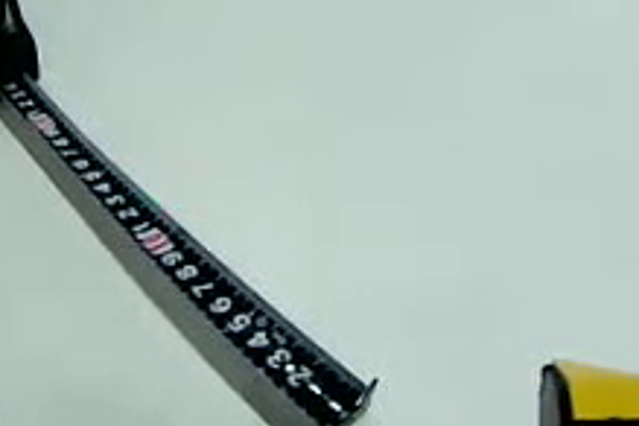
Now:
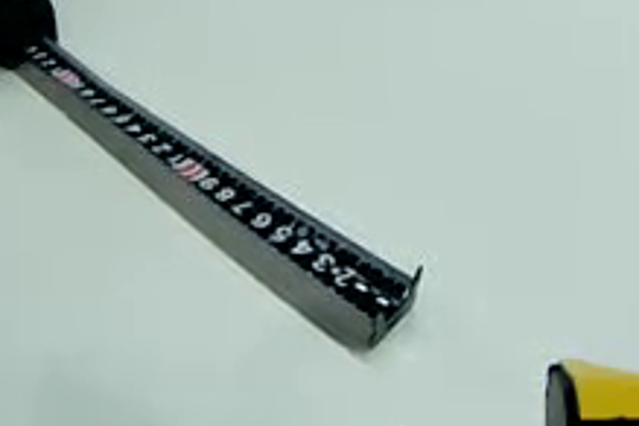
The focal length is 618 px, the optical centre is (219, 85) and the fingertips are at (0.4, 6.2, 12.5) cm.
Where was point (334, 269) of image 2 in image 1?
[288, 367]
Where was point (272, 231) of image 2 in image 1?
[230, 319]
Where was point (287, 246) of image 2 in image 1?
[243, 337]
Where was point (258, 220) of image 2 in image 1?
[217, 304]
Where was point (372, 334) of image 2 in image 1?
out of view
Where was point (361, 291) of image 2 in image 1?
[314, 393]
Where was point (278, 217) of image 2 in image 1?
[238, 303]
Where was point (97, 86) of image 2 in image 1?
[72, 134]
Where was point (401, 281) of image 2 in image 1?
[356, 387]
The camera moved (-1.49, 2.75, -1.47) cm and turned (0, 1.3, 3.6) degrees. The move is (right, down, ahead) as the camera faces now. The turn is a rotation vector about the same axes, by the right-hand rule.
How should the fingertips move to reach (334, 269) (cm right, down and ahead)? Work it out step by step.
Match in image 1: (288, 367)
Lens distortion: too large to triangulate
Estimated depth: about 20.1 cm
Right of the camera: about 3.9 cm
Down from the camera: about 6.3 cm
From the fingertips = (right, down, depth) - fingertips = (3.9, 6.3, 20.1) - (0.4, 6.2, 12.5) = (3.5, 0.1, 7.6) cm
Between the fingers? no
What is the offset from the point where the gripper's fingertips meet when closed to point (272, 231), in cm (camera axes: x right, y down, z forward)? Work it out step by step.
Match in image 1: (230, 319)
Lens distortion: too large to triangulate
Estimated depth: about 21.9 cm
Right of the camera = (x - centre x) * depth / focal length = (272 - 219) * 21.9 / 618 = 1.9 cm
Down from the camera = (y - centre y) * depth / focal length = (231 - 85) * 21.9 / 618 = 5.2 cm
From the fingertips = (right, down, depth) - fingertips = (1.9, 5.2, 21.9) - (0.4, 6.2, 12.5) = (1.5, -1.0, 9.4) cm
Between the fingers? no
